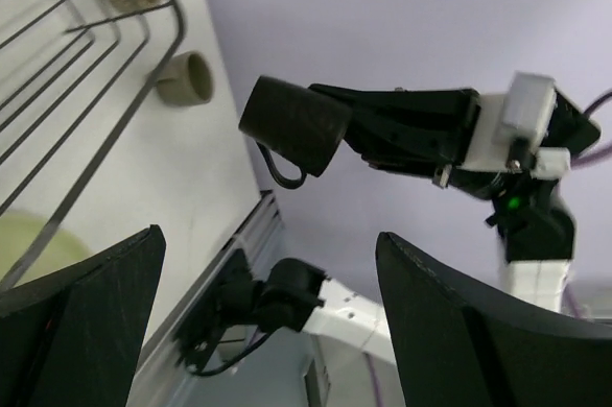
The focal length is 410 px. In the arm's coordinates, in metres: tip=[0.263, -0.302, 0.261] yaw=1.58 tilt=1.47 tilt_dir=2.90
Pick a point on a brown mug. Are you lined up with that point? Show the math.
Brown mug: at (292, 124)
Spot straight below the gripper: left of the image
Offset right in the image ≈ 0.120 m
Offset up in the image ≈ 0.131 m
Image right, in the arm's axes = (cos(yaw), sin(yaw)) = (cos(1.58), sin(1.58)) = (-0.009, 1.000)
Image up, in the arm's axes = (-sin(yaw), cos(yaw)) = (-1.000, -0.009)
Move = offset right × image right + offset up × image up = 0.120 × (-0.009, 1.000) + 0.131 × (-1.000, -0.009) = (-0.132, 0.119) m
Goal = tip + move = (0.263, -0.302) + (-0.132, 0.119) = (0.131, -0.183) m
Length of the move = √((-0.132)² + 0.119²) = 0.178 m
Lined up (within 0.02 m)? 0.178 ≥ 0.02, so no
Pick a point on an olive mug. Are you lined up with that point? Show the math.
Olive mug: at (184, 80)
Spot straight below the gripper: left of the image
Offset right in the image ≈ 0.182 m
Offset up in the image ≈ 0.267 m
Image right, in the arm's axes = (cos(yaw), sin(yaw)) = (cos(1.58), sin(1.58)) = (-0.009, 1.000)
Image up, in the arm's axes = (-sin(yaw), cos(yaw)) = (-1.000, -0.009)
Move = offset right × image right + offset up × image up = 0.182 × (-0.009, 1.000) + 0.267 × (-1.000, -0.009) = (-0.269, 0.180) m
Goal = tip + move = (0.263, -0.302) + (-0.269, 0.180) = (-0.006, -0.122) m
Length of the move = √((-0.269)² + 0.180²) = 0.324 m
Lined up (within 0.02 m)? 0.324 ≥ 0.02, so no
